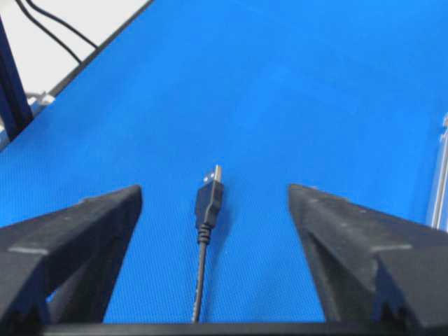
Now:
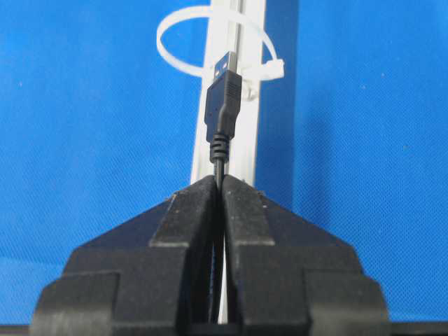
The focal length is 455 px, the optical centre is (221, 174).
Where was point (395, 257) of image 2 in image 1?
out of view
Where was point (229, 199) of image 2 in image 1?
on the gripper
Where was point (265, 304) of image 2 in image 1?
on the gripper
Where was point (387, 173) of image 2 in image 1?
out of view
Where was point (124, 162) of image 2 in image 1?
out of view
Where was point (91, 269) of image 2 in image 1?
on the gripper
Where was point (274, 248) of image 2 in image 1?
on the gripper
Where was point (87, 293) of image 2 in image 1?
on the gripper
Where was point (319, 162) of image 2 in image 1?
out of view
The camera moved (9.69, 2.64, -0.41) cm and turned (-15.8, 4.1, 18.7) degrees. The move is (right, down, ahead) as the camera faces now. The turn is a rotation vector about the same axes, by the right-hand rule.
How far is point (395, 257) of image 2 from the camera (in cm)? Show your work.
Match in image 1: out of view, so can't triangulate
Estimated depth ≈ 22.1 cm
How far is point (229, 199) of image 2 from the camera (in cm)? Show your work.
Match in image 1: it moves with the camera, so can't triangulate
Estimated depth ≈ 11.6 cm
